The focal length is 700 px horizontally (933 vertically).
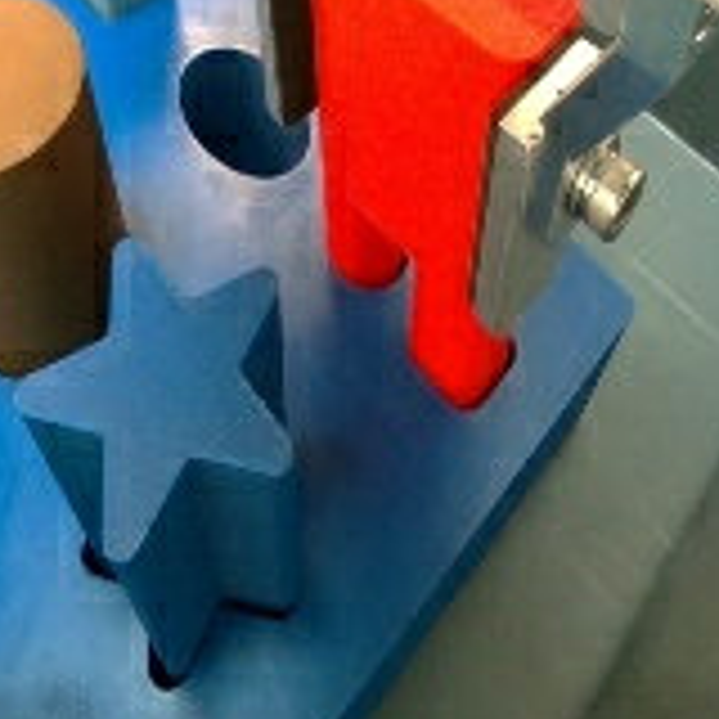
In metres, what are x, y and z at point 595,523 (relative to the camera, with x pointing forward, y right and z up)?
(0.211, 0.071, -0.037)

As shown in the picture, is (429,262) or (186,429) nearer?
(186,429)

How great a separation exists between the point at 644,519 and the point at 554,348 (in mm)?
61

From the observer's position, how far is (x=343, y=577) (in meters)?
0.149

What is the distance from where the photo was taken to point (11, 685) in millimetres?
134

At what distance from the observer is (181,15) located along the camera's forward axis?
214 mm

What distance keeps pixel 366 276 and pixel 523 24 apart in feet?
0.251

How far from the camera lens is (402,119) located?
12.5 centimetres

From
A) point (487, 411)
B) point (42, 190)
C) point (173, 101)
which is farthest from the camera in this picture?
point (173, 101)

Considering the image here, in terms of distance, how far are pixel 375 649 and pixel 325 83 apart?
0.282 ft

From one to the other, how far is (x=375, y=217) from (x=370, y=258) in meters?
0.023

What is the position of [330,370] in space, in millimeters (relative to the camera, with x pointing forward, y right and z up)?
(170, -7, -2)

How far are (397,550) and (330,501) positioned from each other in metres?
0.017

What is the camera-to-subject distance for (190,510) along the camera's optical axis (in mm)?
114

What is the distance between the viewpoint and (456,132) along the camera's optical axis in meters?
0.115

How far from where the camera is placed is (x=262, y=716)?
13.6 cm

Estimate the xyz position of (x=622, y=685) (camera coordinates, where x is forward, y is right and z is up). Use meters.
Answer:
(0.185, 0.069, -0.064)

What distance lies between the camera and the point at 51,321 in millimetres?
150

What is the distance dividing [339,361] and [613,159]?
81 mm

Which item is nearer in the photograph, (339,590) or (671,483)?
(339,590)

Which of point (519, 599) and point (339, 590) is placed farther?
point (519, 599)

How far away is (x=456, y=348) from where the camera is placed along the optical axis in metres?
0.149

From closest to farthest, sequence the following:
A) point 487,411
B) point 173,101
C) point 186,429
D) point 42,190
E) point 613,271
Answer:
point 186,429 < point 42,190 < point 487,411 < point 173,101 < point 613,271
